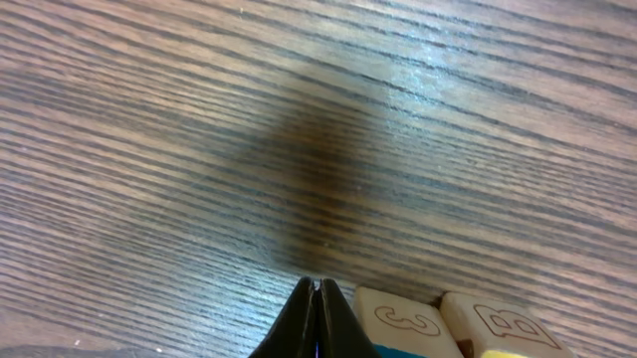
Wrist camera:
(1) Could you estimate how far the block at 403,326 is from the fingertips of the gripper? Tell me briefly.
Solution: The straight-line distance between the gripper tips and the block at 403,326 is 1.1 inches.
